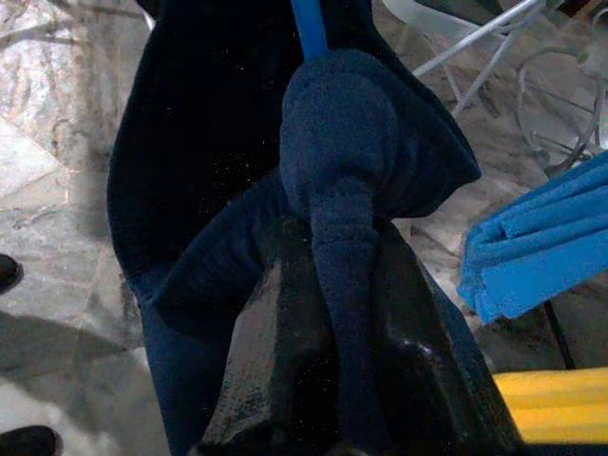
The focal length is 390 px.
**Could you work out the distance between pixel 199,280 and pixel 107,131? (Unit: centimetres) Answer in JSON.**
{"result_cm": 88.2}

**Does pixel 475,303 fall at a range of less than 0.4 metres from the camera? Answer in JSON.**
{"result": false}

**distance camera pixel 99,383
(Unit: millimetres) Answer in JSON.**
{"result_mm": 667}

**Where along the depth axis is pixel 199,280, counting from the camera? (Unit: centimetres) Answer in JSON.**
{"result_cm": 11.9}

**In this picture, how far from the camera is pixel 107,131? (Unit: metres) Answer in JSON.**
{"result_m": 0.864}

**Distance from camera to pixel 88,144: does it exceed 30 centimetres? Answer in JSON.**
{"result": true}

